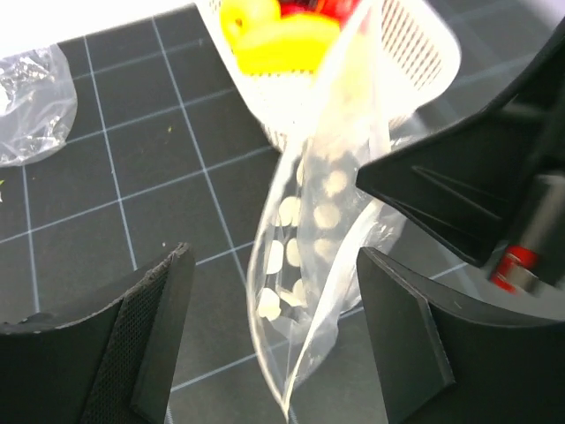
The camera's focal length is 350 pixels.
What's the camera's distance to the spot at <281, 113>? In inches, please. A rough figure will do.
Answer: Approx. 17 in.
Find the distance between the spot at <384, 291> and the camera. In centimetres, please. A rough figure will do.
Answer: Approx. 11 cm.
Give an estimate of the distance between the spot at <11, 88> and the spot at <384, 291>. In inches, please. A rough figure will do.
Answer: Approx. 22 in.
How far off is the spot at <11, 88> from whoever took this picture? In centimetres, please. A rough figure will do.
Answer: Approx. 45 cm.
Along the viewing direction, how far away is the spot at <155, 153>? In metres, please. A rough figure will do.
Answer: Approx. 0.43 m.
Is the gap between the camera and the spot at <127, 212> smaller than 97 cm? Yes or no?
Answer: Yes.
